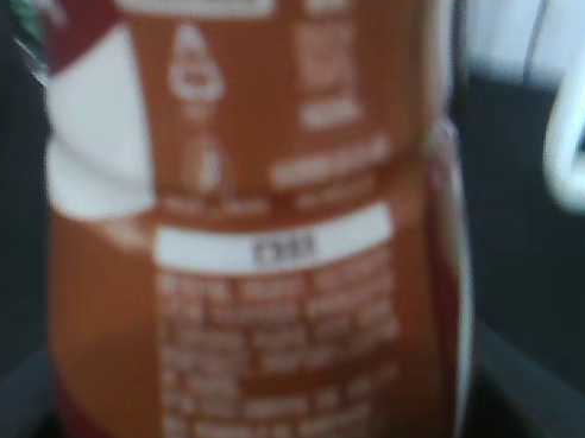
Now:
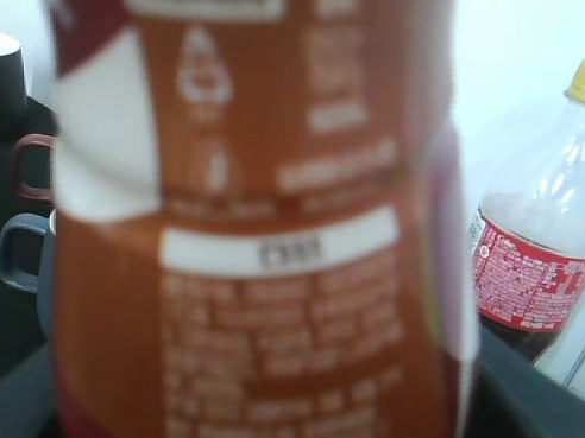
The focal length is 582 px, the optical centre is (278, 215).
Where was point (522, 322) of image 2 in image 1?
out of view
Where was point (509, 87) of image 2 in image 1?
out of view
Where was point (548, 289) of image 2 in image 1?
out of view
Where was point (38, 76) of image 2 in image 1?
out of view
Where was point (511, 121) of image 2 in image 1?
out of view
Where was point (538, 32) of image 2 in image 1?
out of view
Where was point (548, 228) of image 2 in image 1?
out of view
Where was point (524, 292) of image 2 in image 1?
out of view
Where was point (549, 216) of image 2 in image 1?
out of view
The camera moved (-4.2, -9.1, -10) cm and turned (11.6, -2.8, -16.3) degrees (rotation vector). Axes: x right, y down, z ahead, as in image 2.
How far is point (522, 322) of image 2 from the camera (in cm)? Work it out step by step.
Match in image 1: out of view, so can't triangulate
Depth by eye ≈ 27.9 cm
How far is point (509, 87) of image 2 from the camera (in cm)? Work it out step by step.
Match in image 1: out of view, so can't triangulate
Depth by eye ≈ 37.2 cm
